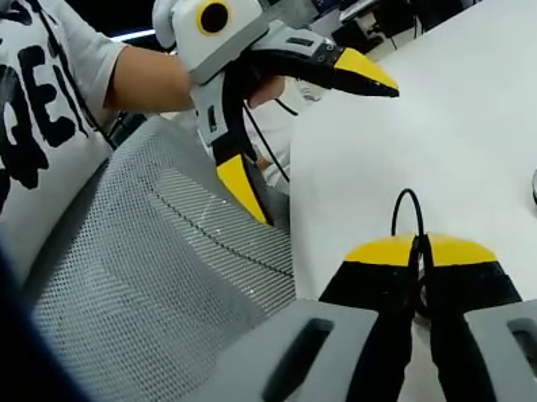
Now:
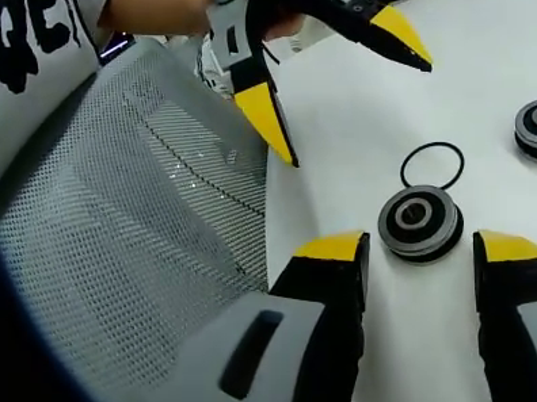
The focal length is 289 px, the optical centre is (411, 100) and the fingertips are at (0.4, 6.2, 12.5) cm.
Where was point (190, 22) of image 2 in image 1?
[183, 100]
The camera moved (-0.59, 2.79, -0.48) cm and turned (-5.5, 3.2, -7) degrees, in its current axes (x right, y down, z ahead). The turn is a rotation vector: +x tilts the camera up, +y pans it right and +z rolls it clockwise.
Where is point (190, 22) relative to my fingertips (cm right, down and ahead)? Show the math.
In image 1: (183, 100)
Lens distortion: too large to triangulate
Depth ≈ 20.8 cm
Right of the camera ≈ -21.1 cm
Down from the camera ≈ -7.4 cm
Offset = (right, down, depth) - fingertips = (-21.1, -7.4, 20.8) - (0.4, 6.2, 12.5) = (-21.5, -13.6, 8.3) cm
Between the fingers? no
